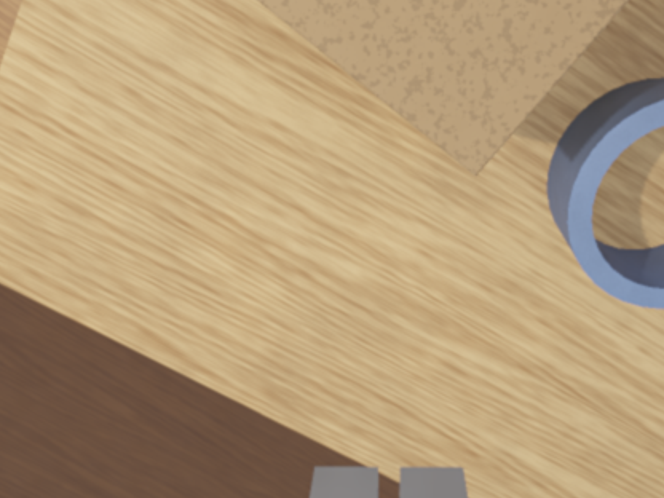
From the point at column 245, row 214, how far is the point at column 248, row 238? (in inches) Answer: 0.5 inches
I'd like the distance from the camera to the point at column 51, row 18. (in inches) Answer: 12.4 inches
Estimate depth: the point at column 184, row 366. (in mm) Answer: 379 millimeters
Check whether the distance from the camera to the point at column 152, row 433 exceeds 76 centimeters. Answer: Yes
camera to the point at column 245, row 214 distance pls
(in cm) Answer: 33.9 centimeters
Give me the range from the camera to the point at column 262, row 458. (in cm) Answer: 157.3 centimeters
